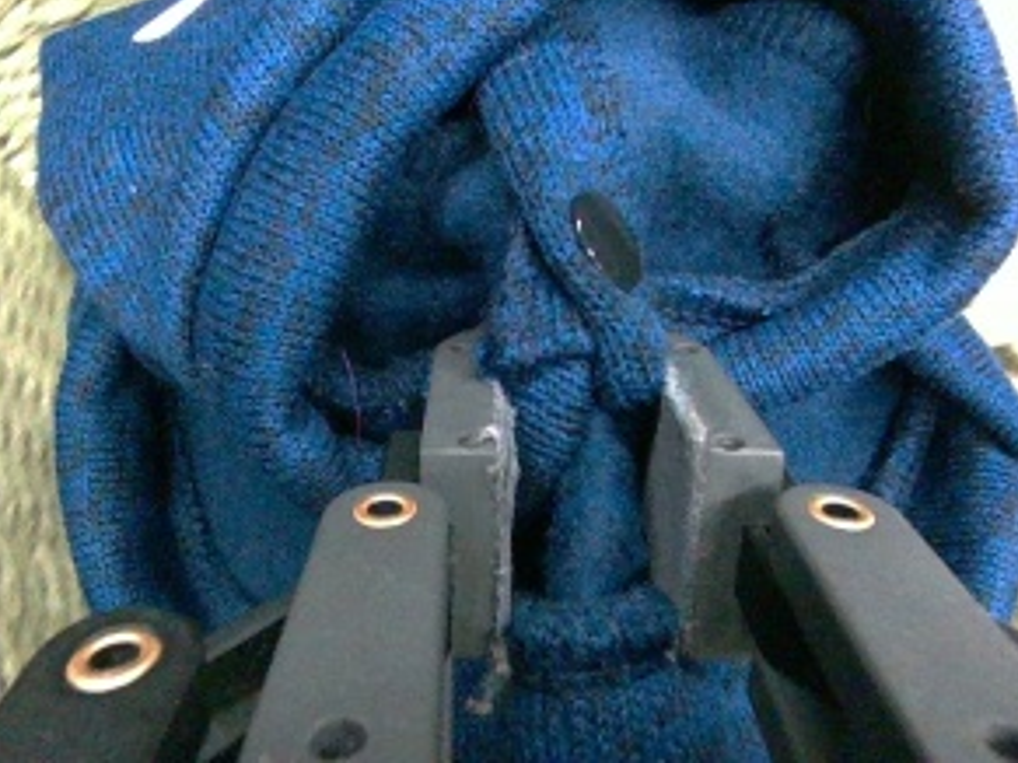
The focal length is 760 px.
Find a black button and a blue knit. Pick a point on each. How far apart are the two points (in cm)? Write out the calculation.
Black button: at (606, 243), depth ~ 9.0 cm
Blue knit: at (739, 117), depth ~ 10.0 cm
Difference in the image plane ~ 2.6 cm
Depth difference = 10.0 - 9.0 = 1.0 cm
Distance = sqrt(difference in the image plane**2 + depth difference**2) = sqrt(2.6**2 + 1.0**2) = 2.8 cm
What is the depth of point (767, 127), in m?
0.100
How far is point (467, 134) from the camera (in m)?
0.096
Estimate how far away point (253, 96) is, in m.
0.084
